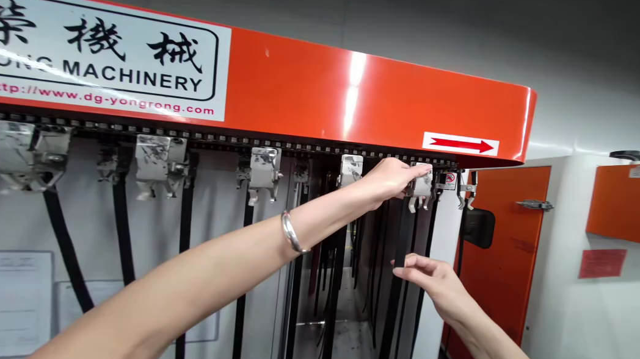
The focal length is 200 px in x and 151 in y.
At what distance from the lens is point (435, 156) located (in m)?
0.28

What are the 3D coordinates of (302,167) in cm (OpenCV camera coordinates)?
(-3.1, -3.2, 42.3)

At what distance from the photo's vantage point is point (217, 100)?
0.27m

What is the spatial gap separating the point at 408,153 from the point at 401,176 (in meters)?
0.10

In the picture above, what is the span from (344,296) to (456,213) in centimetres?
180.0

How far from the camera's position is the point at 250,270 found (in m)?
0.18

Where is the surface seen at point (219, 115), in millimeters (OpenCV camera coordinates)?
(-108, -96, 265)

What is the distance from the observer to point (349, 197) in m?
0.19

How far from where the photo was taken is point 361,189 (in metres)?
0.20

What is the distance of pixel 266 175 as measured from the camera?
25.3cm

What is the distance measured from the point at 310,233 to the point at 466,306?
8.90 inches

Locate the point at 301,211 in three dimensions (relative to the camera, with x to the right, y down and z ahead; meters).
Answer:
(-0.015, 0.040, 0.191)

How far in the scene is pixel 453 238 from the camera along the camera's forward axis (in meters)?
0.52

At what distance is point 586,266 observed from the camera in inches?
19.02

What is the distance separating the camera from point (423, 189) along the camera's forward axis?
243 millimetres

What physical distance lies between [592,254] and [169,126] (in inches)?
49.86
